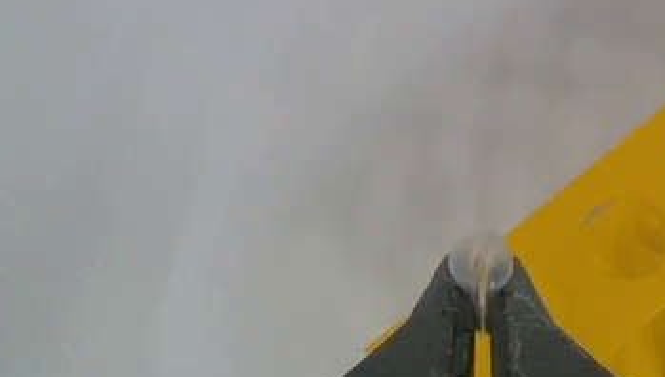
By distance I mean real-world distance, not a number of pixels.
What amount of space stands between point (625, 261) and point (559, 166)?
0.102 meters

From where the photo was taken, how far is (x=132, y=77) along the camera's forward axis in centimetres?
33.4

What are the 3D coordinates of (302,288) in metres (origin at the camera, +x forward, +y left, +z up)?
(0.297, 0.009, -0.035)

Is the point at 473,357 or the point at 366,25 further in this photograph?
the point at 366,25

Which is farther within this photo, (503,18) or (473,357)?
(503,18)

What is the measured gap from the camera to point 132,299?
1.011 ft

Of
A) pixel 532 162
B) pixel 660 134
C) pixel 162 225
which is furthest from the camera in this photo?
pixel 162 225

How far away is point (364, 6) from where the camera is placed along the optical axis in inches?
12.78

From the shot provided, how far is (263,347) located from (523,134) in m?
0.120

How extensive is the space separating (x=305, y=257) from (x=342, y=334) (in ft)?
0.100

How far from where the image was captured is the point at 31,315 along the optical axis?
313mm

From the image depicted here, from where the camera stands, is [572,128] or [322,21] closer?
[572,128]

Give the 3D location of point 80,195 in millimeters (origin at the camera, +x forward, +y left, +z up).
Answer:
(324, 90, -2)

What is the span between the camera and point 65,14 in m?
0.348

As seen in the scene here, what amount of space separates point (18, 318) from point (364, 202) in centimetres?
12.8

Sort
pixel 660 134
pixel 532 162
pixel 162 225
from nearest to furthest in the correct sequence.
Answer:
pixel 660 134 → pixel 532 162 → pixel 162 225

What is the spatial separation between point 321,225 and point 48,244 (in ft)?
0.325

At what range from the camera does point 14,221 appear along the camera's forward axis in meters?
0.326

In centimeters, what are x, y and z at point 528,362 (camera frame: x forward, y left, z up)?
(9.2, -2.2, -2.0)

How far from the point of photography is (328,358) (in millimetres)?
288

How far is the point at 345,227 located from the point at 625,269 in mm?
127

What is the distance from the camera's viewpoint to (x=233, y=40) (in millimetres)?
331

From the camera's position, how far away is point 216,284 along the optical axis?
304 millimetres
